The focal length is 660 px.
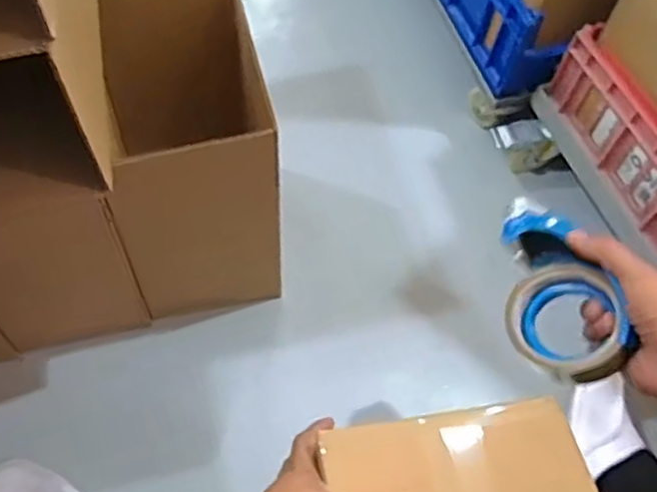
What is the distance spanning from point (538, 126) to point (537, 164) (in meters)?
0.08

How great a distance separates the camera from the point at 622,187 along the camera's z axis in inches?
39.39

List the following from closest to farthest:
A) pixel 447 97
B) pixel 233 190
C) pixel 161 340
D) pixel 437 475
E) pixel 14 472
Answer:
1. pixel 437 475
2. pixel 233 190
3. pixel 14 472
4. pixel 161 340
5. pixel 447 97

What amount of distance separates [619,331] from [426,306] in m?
0.45

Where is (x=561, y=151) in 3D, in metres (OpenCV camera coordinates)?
(0.346, -0.143, 1.067)

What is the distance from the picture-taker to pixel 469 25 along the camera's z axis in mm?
1182

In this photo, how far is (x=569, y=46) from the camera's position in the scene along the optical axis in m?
1.02

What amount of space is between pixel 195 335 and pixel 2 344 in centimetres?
27.8

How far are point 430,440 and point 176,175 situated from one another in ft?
1.28

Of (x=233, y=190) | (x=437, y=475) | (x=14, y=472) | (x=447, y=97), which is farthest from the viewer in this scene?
(x=447, y=97)

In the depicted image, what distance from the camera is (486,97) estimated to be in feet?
3.82

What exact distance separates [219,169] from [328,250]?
31.0 centimetres

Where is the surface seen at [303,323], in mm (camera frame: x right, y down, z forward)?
(-41, 117, 1001)

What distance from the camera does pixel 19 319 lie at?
2.861ft

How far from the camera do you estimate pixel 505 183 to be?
118.7 cm

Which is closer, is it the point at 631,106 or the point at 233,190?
the point at 233,190

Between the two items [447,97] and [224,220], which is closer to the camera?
[224,220]

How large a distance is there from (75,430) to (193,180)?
1.400 feet

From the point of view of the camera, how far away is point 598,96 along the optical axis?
3.338 feet

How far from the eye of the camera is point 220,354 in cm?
98.7

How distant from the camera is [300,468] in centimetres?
54.5

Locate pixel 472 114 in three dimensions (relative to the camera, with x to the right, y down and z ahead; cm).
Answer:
(24.3, -22.7, 119.4)

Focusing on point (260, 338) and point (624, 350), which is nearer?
point (624, 350)
